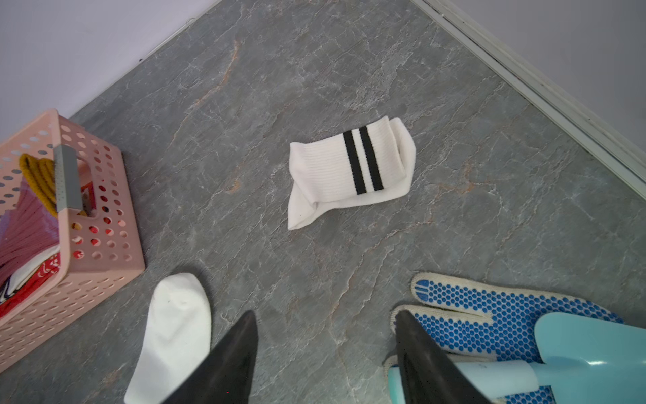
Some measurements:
Are my fingertips within 510 millimeters of the pink basket seen at (91, 276)? (yes/no) Yes.
